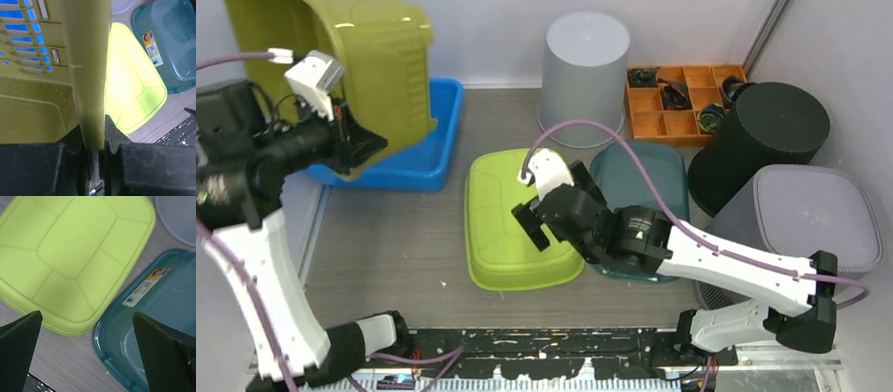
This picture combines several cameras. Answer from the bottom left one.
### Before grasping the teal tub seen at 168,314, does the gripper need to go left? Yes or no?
no

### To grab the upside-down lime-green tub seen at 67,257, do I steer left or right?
left

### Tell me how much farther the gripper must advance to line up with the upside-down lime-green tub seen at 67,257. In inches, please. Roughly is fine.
6 in

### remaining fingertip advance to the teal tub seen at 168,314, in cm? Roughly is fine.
9 cm

